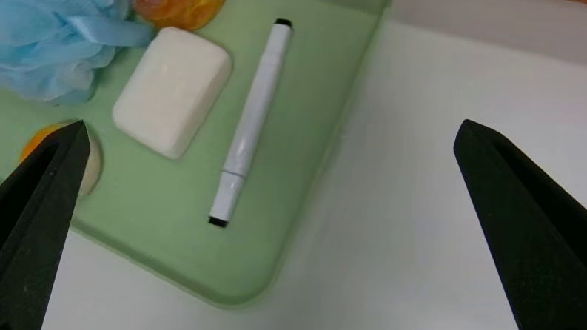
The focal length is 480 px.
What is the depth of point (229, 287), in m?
0.322
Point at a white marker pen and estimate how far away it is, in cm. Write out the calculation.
Position in the image: (272, 58)
Edges: (216, 225), (286, 20)
Size in the image = √((286 - 216)² + (225 - 20)²) = 217 px
True size ≈ 15.2 cm
Depth = focal length · true size / size in the image = 480 · 15.2 / 217 = 33.6 cm
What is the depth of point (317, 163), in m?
0.323
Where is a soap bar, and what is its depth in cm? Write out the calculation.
Position in the image: (183, 69)
Edges: (142, 142), (201, 38)
Size in the image = √((201 - 142)² + (142 - 38)²) = 120 px
True size ≈ 8.5 cm
Depth = focal length · true size / size in the image = 480 · 8.5 / 120 = 34.0 cm
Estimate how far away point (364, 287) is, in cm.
29.7
